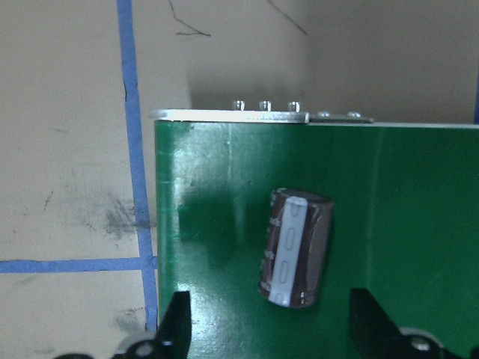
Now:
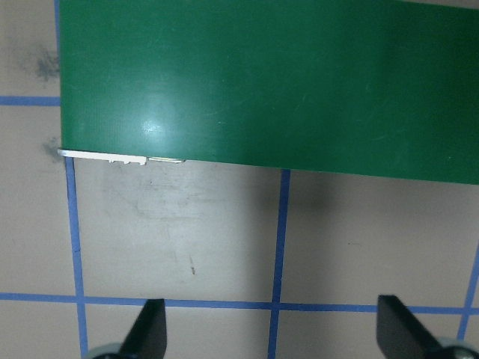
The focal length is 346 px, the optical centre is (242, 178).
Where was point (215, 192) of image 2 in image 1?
out of view
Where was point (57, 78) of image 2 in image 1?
[134, 234]
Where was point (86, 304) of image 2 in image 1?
out of view
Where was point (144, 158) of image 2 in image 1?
out of view
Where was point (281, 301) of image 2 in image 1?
out of view
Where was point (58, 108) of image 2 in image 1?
[137, 272]
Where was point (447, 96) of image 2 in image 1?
out of view
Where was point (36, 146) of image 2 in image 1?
[106, 322]
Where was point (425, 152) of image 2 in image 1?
out of view
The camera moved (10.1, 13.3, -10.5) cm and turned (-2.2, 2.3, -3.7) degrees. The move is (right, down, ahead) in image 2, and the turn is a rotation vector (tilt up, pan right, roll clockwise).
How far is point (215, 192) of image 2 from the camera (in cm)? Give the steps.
Same point in image 1: out of view, so can't triangulate
Estimated depth ≈ 39.6 cm
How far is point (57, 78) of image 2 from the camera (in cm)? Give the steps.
Same point in image 1: (134, 234)
Lens distortion: small
Corrected for the turn = (134, 234) rotated by (2.2, -2.3, 3.7) degrees = (116, 214)
Disparity in y = 214 - 78 = 136 px
Pixels from centre = 214 - 178 = 36 px
Depth = (focal length × move down - pixels from centre × move ahead) / disparity = (346 × 13.3 - 36 × (-10.5)) / 136 = (4601.8 - (-378)) / 136 = 4979.8 / 136 = 36.6 cm
